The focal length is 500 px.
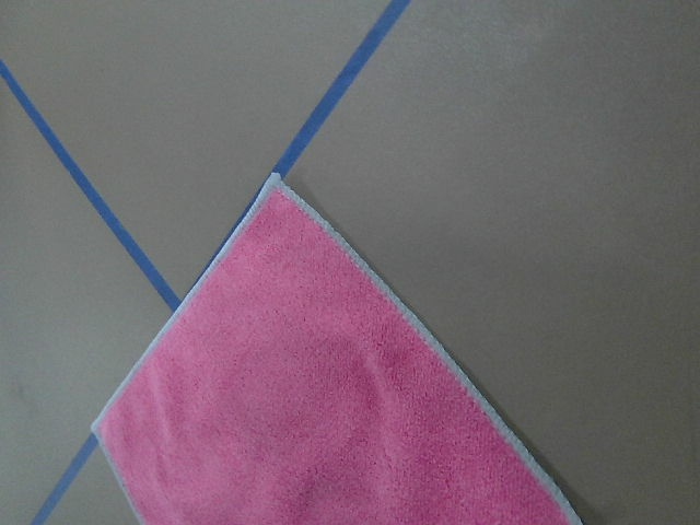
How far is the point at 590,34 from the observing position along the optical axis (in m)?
0.220

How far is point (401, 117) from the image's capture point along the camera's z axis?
26.1 centimetres

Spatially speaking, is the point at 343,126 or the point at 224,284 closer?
the point at 343,126

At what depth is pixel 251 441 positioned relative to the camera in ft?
0.969

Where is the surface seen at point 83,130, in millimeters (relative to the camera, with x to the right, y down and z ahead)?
(-207, -101, 390)

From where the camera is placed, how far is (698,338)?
197 mm

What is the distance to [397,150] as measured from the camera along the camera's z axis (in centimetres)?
26.2

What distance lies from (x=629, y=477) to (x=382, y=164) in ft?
0.592

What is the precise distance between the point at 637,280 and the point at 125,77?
0.355m

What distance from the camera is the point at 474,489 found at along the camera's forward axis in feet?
0.763

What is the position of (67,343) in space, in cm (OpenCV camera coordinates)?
(-22.0, 6.5, 39.1)

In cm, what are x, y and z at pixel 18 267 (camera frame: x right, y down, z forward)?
(-28.2, 0.6, 42.7)

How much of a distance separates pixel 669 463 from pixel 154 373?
0.292 meters

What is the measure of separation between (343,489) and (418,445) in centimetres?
5.2

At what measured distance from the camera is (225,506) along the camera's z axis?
0.991 ft

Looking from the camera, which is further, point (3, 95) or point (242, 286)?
point (3, 95)

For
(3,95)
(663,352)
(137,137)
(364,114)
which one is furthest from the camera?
(3,95)

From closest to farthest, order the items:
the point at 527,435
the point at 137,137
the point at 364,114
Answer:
the point at 527,435 → the point at 364,114 → the point at 137,137

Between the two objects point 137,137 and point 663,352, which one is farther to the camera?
point 137,137

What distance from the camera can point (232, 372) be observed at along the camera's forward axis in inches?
11.98

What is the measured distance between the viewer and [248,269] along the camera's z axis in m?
0.302

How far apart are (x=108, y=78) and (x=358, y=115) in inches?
8.65

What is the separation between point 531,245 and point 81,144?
34.3 cm
